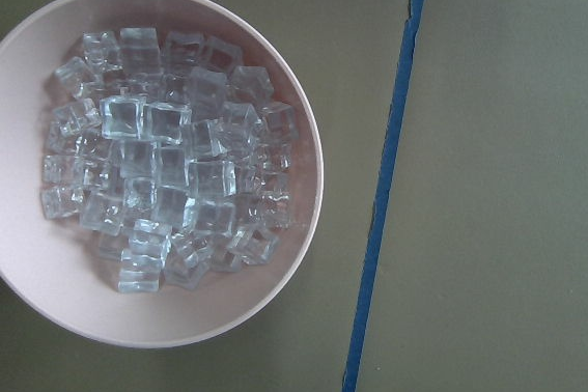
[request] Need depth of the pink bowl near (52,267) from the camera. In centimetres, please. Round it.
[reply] 30
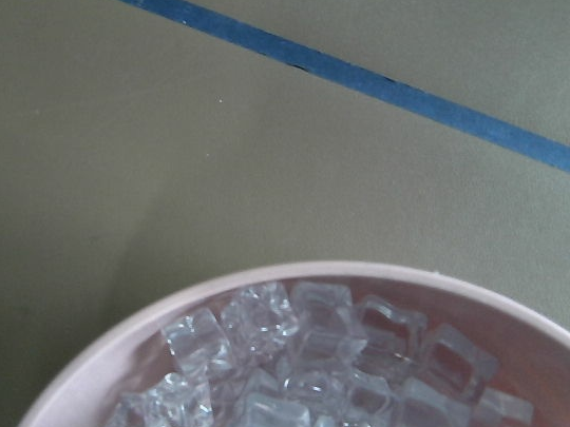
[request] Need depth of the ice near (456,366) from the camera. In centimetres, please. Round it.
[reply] 17
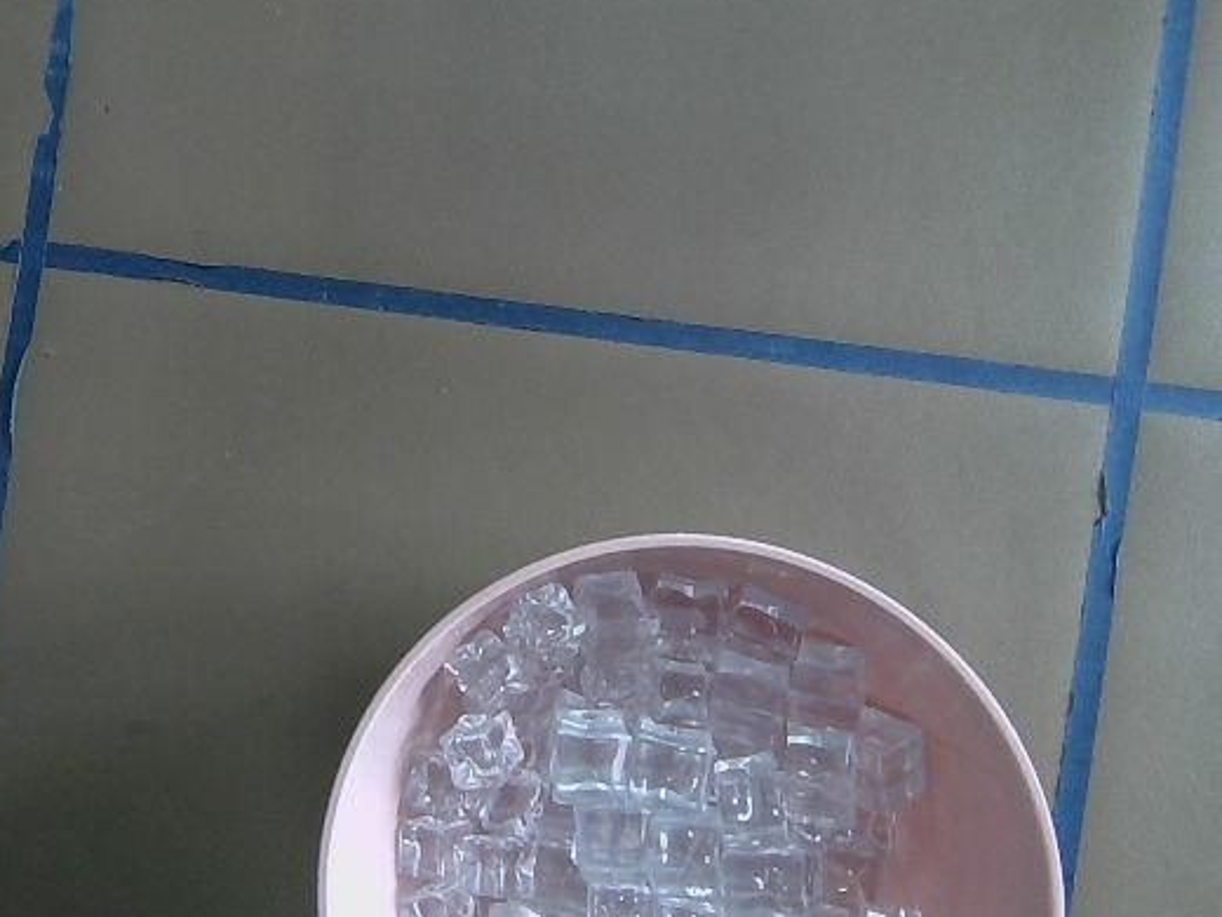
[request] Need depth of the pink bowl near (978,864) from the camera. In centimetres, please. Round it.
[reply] 32
